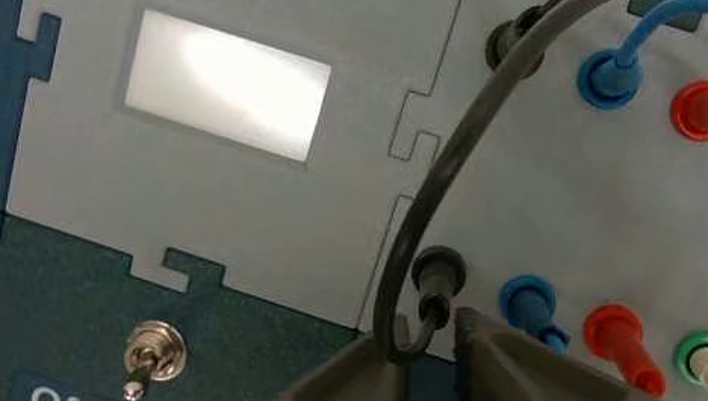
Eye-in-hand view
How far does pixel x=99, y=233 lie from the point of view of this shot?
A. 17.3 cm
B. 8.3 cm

A.

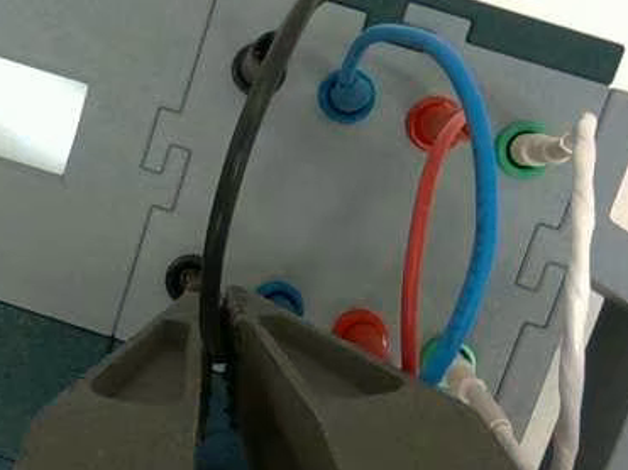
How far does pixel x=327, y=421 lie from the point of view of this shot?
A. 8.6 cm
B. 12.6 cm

A.

